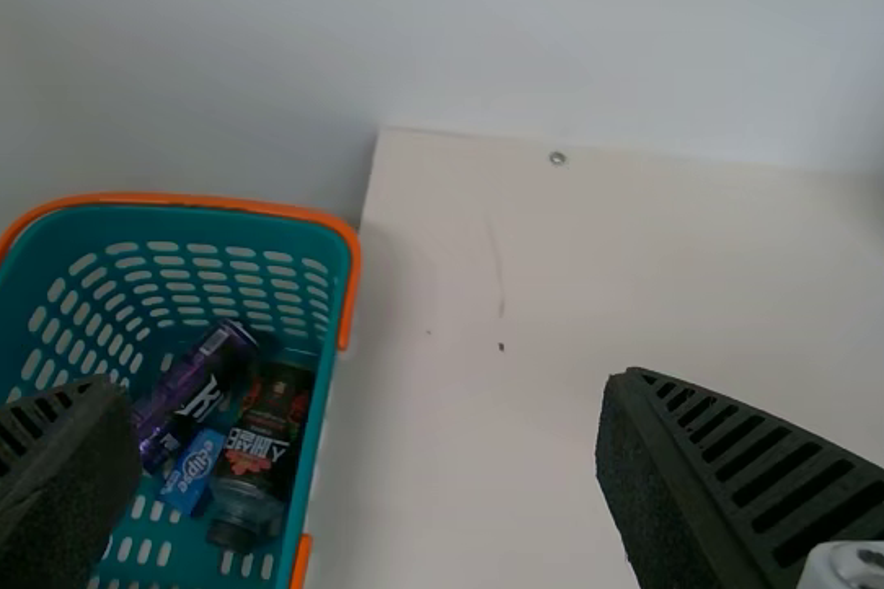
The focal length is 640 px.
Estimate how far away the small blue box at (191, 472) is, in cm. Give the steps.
Real span ≈ 7.2 cm
Edges: (175, 506), (213, 430)
Span in pixels = √((213 - 175)² + (506 - 430)²) = 85 px
Depth = focal length × real span / span in pixels = 640 × 7.2 / 85 = 54.2 cm
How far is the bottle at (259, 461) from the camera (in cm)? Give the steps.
Real span ≈ 16.1 cm
Edges: (230, 548), (292, 364)
Span in pixels = √((292 - 230)² + (548 - 364)²) = 194 px
Depth = focal length × real span / span in pixels = 640 × 16.1 / 194 = 53.1 cm
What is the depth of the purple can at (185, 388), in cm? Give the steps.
Real span ≈ 5.2 cm
Edges: (168, 371), (210, 413)
Span in pixels = √((210 - 168)² + (413 - 371)²) = 59 px
Depth = focal length × real span / span in pixels = 640 × 5.2 / 59 = 56.4 cm
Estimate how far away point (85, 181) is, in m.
0.663
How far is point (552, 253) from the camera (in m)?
0.536
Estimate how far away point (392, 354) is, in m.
0.492
